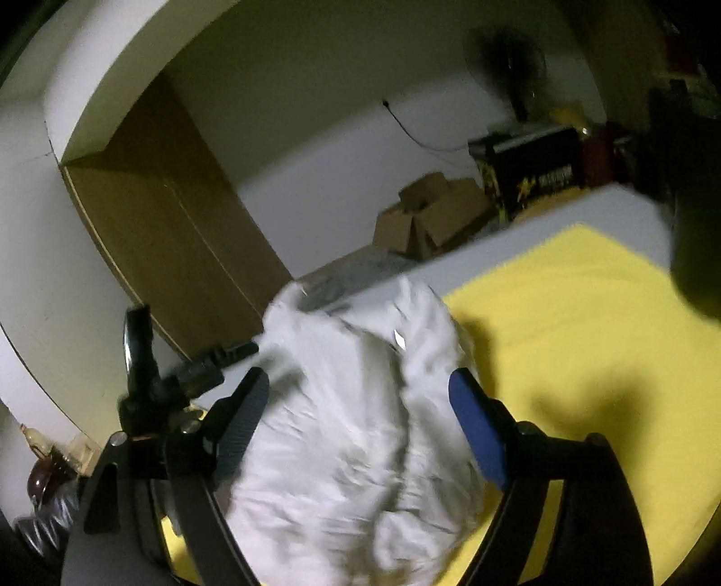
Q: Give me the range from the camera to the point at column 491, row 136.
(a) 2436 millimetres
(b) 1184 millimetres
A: b
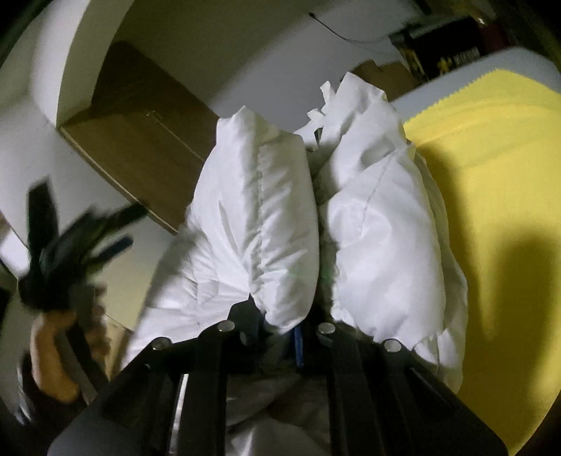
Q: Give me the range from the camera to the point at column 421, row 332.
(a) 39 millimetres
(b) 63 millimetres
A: b
